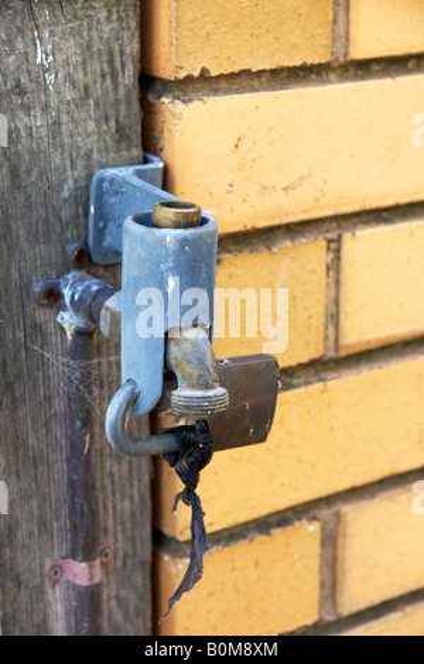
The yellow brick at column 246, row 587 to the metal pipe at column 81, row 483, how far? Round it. That's roughly 15 cm.
